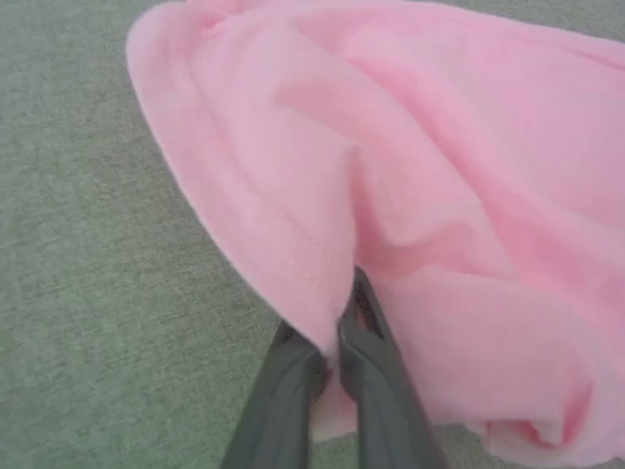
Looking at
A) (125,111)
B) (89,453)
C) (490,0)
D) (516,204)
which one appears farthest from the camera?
(490,0)

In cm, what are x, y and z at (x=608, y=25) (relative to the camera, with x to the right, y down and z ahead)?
(18.5, -13.1, 23.1)

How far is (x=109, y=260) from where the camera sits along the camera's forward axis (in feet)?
0.449

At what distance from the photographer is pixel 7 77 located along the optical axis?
0.165 metres

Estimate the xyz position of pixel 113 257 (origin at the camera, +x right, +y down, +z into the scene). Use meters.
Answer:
(-0.065, 0.007, 0.138)

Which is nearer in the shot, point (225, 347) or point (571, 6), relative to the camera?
point (225, 347)

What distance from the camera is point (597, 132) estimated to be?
16.0 cm

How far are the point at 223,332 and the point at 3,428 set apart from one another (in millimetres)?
63

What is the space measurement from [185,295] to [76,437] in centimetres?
4.7

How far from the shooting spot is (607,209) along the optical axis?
150 millimetres

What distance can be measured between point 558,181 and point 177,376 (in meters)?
0.152

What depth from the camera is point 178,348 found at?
5.06 inches

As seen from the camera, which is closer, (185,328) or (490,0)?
(185,328)

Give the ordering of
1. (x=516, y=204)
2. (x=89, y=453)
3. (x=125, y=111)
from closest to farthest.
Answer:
1. (x=89, y=453)
2. (x=516, y=204)
3. (x=125, y=111)

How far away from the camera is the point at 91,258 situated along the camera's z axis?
137 mm

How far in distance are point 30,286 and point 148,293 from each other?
3.5cm

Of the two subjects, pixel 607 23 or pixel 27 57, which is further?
pixel 607 23

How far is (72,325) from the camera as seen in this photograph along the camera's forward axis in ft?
0.420

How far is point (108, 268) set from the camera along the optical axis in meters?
0.136

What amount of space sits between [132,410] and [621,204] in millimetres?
188

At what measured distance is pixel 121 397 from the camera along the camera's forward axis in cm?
12.2

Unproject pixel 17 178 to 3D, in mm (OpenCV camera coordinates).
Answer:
(-102, -19, 146)
